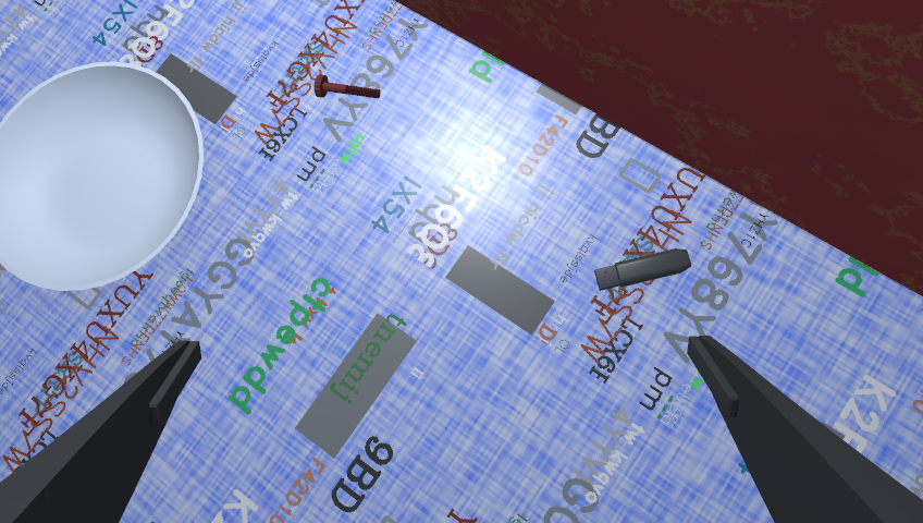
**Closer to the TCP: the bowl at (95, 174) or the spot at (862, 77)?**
The spot at (862, 77)

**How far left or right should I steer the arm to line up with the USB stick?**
11.3 centimetres right

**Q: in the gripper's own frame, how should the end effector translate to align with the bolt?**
6.6 centimetres left / 0.2 centimetres up

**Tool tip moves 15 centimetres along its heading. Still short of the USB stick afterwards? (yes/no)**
Yes

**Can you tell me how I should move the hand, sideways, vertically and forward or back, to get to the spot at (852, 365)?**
22.1 centimetres right / 12.6 centimetres down / 21.5 centimetres forward

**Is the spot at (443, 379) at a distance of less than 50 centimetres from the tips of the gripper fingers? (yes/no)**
Yes

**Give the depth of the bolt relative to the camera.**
Roughly 49.2 centimetres

